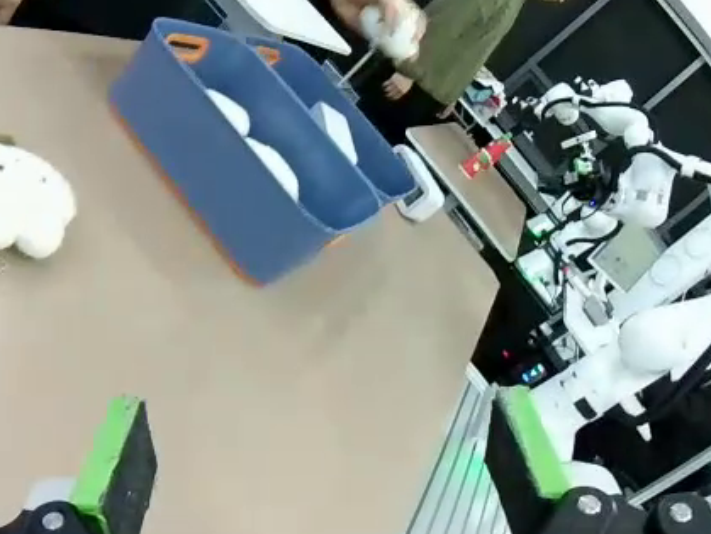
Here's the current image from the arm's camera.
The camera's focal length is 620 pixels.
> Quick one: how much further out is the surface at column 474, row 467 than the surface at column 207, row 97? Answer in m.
0.452 m.
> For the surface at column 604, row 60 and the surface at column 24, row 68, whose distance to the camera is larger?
The surface at column 604, row 60.
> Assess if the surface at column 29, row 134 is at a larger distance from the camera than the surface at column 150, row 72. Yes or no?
No.
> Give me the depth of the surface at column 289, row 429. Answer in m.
0.473 m.
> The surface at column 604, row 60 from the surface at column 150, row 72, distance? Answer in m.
4.279 m.
